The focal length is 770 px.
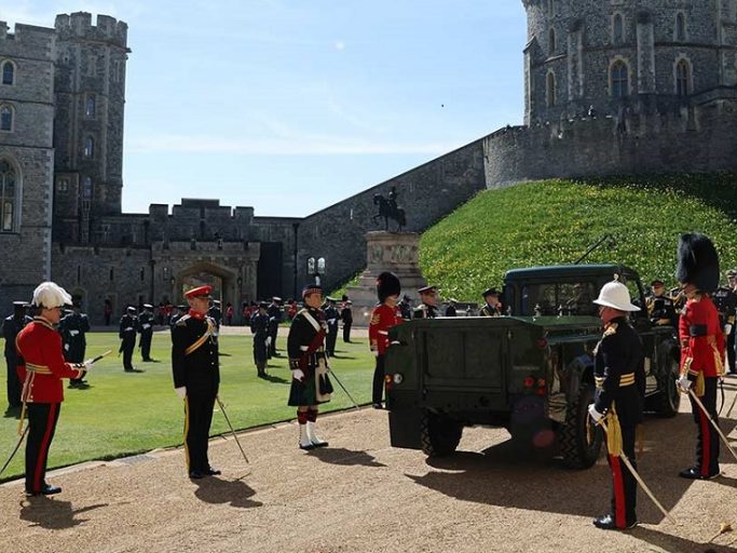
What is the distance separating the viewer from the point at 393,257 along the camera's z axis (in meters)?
31.3

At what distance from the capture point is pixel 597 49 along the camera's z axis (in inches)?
2126

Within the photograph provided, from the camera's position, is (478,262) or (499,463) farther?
(478,262)

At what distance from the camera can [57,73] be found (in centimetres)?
5364

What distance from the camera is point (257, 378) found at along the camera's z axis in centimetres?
1637

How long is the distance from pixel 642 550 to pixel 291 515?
277 cm

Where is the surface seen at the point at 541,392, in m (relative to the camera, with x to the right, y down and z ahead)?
(1.64, 1.10, 7.23)

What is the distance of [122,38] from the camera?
56.3 m

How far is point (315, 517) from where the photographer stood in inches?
248

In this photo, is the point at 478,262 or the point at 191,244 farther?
the point at 191,244

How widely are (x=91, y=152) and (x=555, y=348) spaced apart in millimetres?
52716

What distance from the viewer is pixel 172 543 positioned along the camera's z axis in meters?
5.71

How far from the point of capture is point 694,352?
26.0 feet

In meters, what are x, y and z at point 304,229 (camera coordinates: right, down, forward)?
(-4.01, -2.98, 49.17)

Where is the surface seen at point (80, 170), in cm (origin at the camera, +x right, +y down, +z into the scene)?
(-1940, -718, 5320)

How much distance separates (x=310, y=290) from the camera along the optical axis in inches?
390

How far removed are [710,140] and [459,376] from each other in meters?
42.6

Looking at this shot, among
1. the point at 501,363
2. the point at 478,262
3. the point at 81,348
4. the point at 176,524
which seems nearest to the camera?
the point at 176,524

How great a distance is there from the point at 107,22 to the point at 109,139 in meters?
8.07

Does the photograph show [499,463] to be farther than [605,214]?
No

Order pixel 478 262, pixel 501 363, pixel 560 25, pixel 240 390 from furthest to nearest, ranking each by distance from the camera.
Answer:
pixel 560 25, pixel 478 262, pixel 240 390, pixel 501 363

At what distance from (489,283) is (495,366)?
2760cm

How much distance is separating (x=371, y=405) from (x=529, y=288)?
3.60 meters
